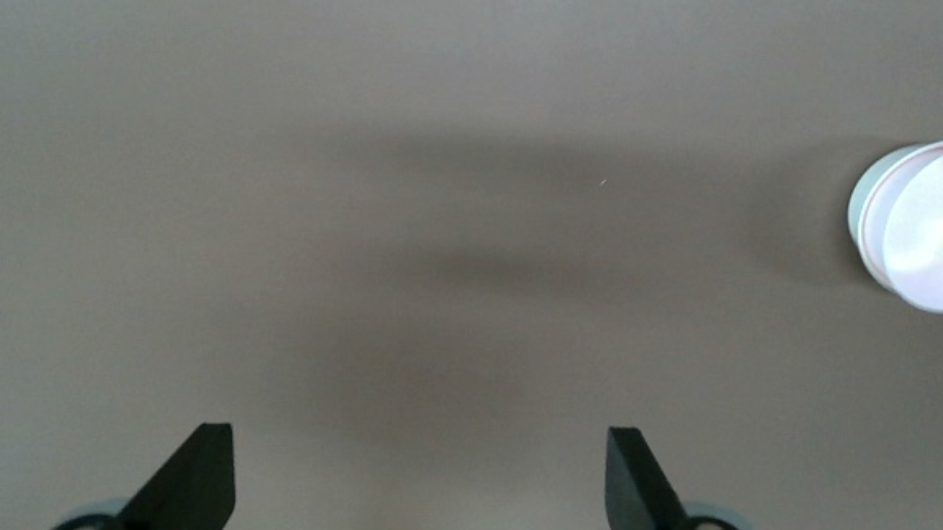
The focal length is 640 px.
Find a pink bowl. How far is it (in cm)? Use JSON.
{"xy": [935, 231], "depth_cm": 49.8}
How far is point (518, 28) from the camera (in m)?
0.49
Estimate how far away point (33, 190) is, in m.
0.58
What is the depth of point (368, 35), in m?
0.50
